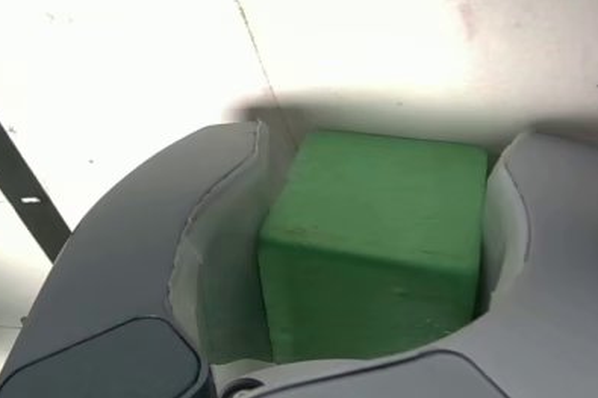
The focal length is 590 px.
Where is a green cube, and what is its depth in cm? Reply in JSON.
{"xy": [371, 227], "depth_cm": 10.9}
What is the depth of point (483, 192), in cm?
11.4
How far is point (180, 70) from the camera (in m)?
0.144
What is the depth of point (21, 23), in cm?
15.2
